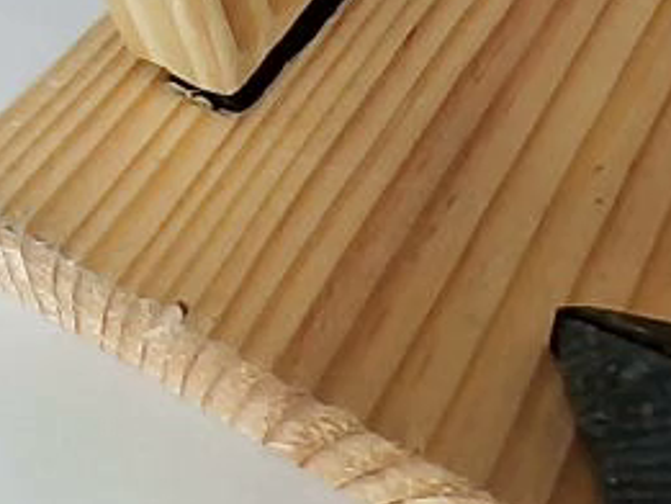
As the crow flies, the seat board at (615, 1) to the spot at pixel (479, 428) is 9 cm.
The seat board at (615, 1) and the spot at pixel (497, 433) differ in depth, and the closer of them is the spot at pixel (497, 433).
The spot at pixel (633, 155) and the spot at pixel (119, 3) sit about 8 cm from each other.
